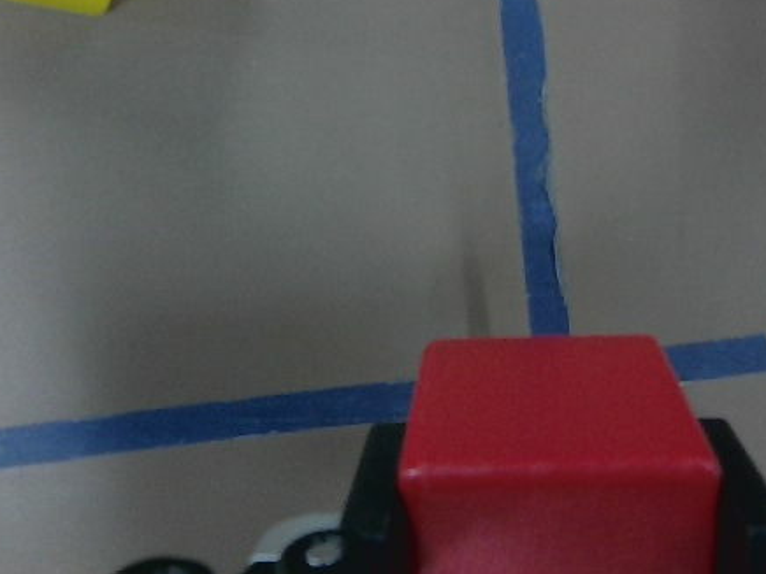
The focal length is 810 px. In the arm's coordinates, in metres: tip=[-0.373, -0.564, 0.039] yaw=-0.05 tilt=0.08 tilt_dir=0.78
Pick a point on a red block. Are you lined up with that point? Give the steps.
Red block: pixel (561, 469)
Spot straight below the gripper: (545, 465)
Gap right in the image ≈ -0.002 m
Gap up in the image ≈ 0.012 m
Image right, in the arm's axes = (cos(yaw), sin(yaw)) = (cos(-0.05), sin(-0.05)) = (0.999, -0.050)
Image up, in the arm's axes = (-sin(yaw), cos(yaw)) = (0.050, 0.999)
Move = gap right · image right + gap up · image up = -0.002 · (0.999, -0.050) + 0.012 · (0.050, 0.999) = (-0.001, 0.012) m
Target = tip + move = (-0.373, -0.564) + (-0.001, 0.012) = (-0.374, -0.552) m
Distance to move = √((-0.001)² + 0.012²) = 0.012 m
Lined up (within 0.02 m)? 0.012 < 0.02, so yes
